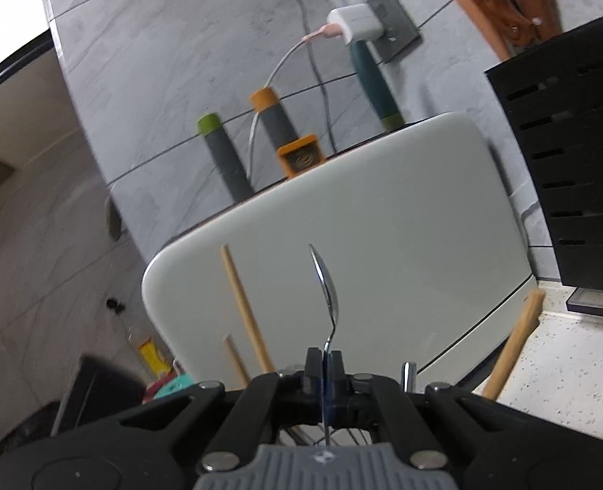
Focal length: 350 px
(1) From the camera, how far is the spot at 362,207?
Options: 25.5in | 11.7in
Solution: 11.7in
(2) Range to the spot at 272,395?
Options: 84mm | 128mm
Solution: 84mm
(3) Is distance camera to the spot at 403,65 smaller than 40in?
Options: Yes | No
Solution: Yes
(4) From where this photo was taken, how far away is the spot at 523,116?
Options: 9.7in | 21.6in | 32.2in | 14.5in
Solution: 9.7in
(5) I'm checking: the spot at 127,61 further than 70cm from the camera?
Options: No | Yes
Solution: No
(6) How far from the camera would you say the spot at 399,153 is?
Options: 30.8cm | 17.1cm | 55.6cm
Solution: 30.8cm
